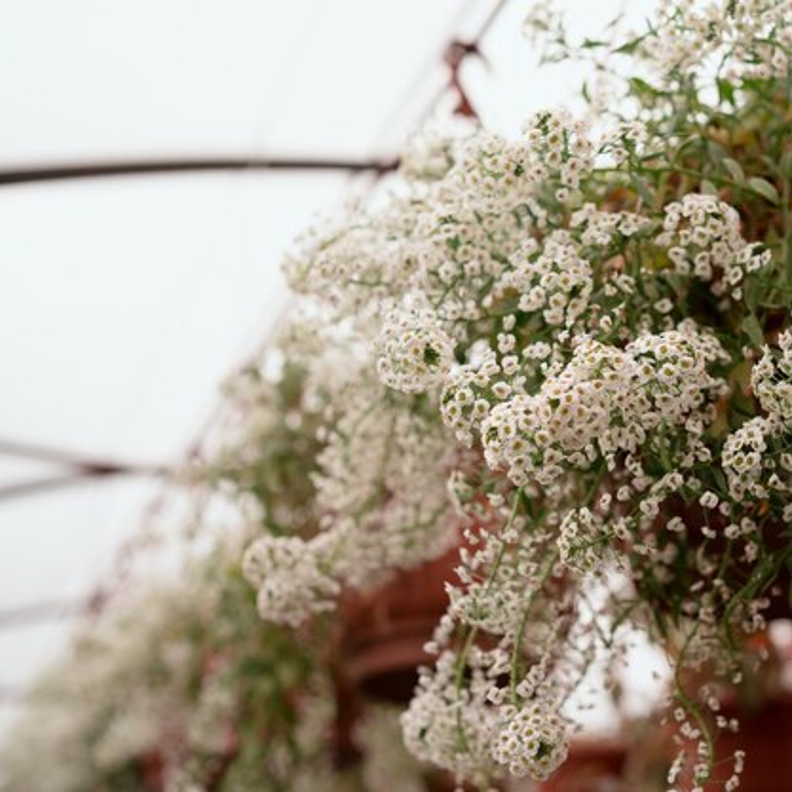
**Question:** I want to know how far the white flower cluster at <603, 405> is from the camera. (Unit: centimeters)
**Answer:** About 52.1cm

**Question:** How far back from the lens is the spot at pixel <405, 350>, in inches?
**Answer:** About 22.0in

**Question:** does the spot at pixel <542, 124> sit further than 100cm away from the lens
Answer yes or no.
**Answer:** No

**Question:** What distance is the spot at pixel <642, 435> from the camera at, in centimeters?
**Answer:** About 55.2cm

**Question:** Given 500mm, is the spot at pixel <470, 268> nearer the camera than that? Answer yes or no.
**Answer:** No

